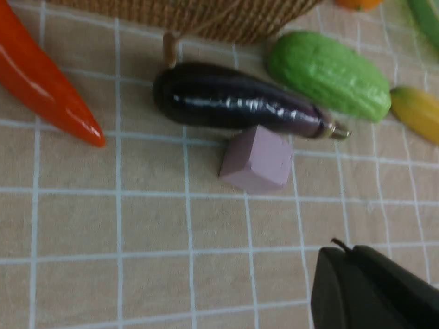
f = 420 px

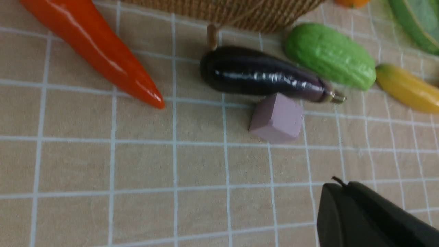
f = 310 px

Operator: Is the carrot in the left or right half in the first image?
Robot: left
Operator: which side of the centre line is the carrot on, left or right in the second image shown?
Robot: left
